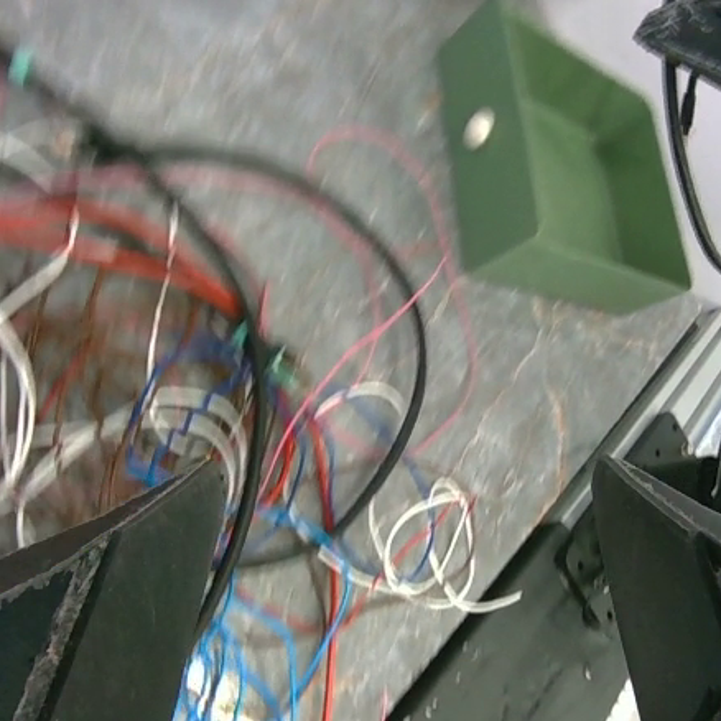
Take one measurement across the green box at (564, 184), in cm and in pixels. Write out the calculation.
Real span ≈ 19.8 cm
Endpoints: (543, 33), (581, 304)
Span in pixels = √((581 - 543)² + (304 - 33)²) = 274 px
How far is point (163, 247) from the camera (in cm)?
29.8
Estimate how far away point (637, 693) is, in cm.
12.1
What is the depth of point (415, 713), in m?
0.323
